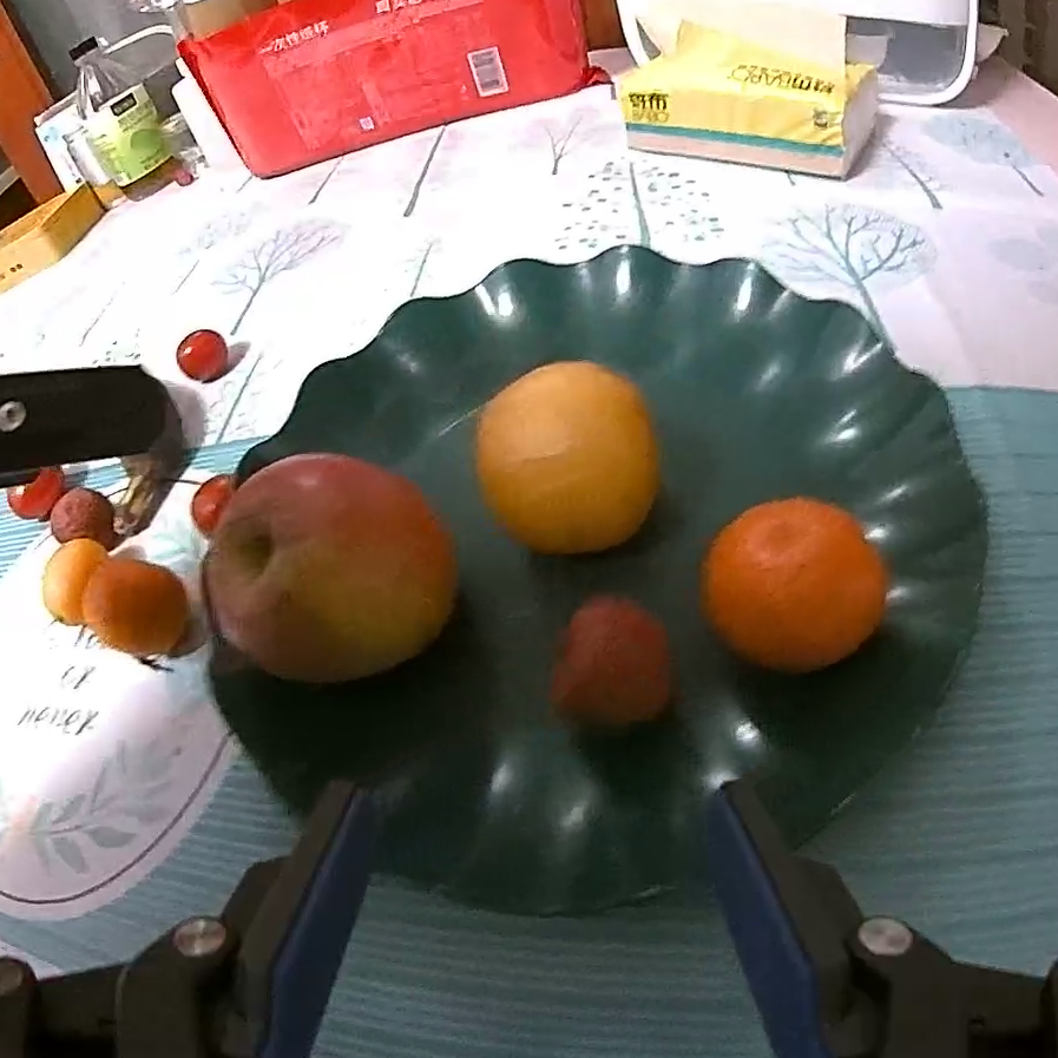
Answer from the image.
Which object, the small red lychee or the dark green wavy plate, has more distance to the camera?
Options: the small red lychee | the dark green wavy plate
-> the dark green wavy plate
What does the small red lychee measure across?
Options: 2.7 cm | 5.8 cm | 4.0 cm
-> 2.7 cm
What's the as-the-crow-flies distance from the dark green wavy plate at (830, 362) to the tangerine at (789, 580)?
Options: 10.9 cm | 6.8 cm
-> 10.9 cm
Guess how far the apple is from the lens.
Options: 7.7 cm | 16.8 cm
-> 16.8 cm
